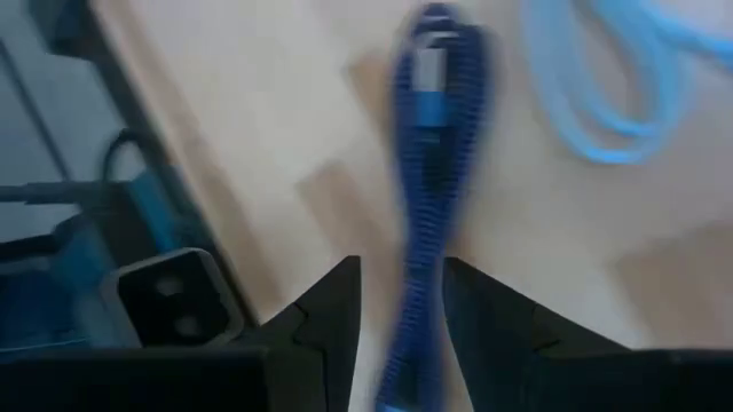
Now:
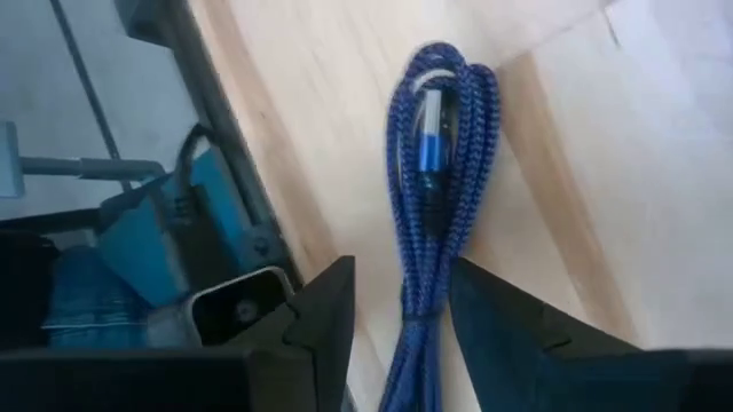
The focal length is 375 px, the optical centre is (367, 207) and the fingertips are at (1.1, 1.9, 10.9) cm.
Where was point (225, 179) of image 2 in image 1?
[152, 179]
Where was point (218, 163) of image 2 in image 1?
[146, 167]
